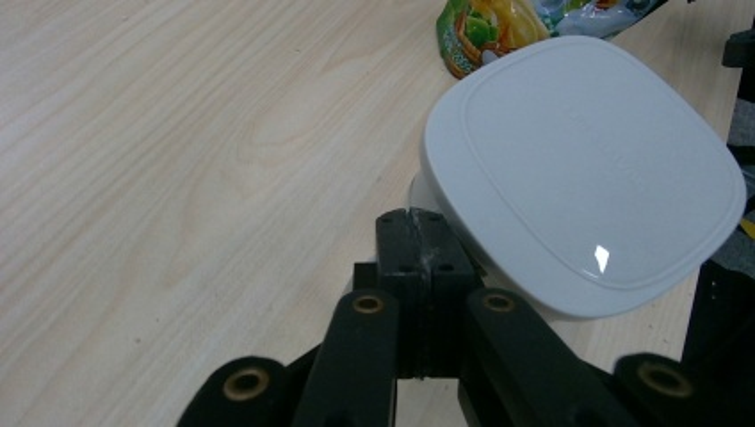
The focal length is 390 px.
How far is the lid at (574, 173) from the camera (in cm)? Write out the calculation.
Real span ≈ 9.5 cm
Edges: (475, 73), (680, 279)
Span in pixels = √((680 - 475)² + (279 - 73)²) = 291 px
Distance = focal length · real span / span in pixels = 390 · 9.5 / 291 = 12.7 cm
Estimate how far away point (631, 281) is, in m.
0.12
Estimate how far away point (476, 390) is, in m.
0.07
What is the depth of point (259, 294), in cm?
18.6
